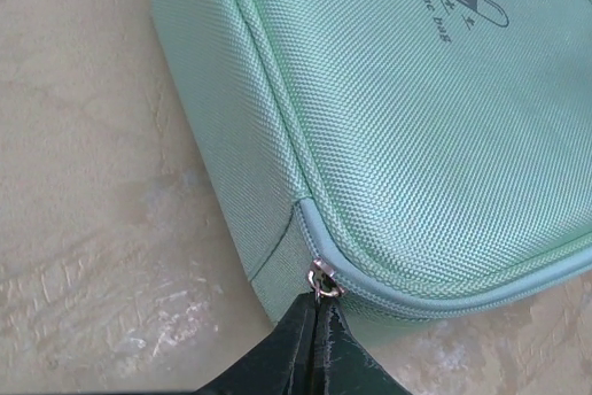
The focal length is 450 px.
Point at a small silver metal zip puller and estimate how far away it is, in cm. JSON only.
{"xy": [320, 273], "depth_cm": 13.7}
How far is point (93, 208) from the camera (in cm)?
19.9
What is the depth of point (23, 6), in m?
0.222
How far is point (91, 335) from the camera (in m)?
0.181
